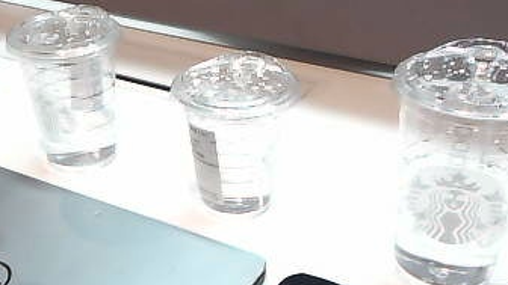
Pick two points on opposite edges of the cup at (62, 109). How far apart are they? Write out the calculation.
Physical size ~ 13.8 cm
Edge pixels: (62, 8), (62, 165)
Size in pixels = 165 - 8 = 157 px
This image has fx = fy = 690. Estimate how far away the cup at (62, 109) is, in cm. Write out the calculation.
Depth = focal length * physical size / size in pixels = 690 * 13.8 / 157 = 60.6 cm
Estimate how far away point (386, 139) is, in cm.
64.6
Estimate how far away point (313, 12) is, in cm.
76.1
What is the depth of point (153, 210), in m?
0.565
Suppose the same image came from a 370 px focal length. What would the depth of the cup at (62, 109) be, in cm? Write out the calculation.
Depth = focal length * physical size / size in pixels = 370 * 13.8 / 157 = 32.5 cm
